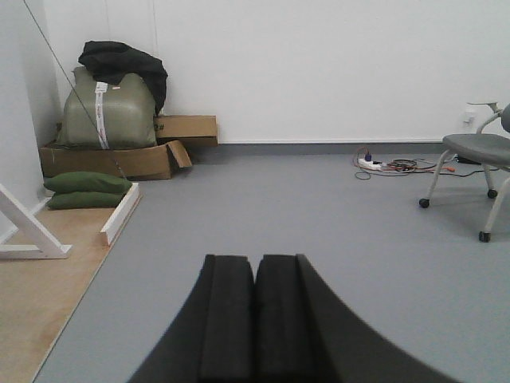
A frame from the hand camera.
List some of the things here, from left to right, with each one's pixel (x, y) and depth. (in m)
- plywood board: [38, 298]; 1.532 m
- white wooden frame: [45, 246]; 1.765 m
- green cushion: [76, 181]; 2.266 m
- green cushion: [76, 199]; 2.264 m
- black jacket: [107, 61]; 2.726 m
- large green bag: [128, 107]; 2.643 m
- cardboard box: [162, 161]; 2.725 m
- cardboard box: [190, 130]; 2.930 m
- white power strip: [362, 163]; 3.052 m
- gray office chair: [489, 150]; 2.007 m

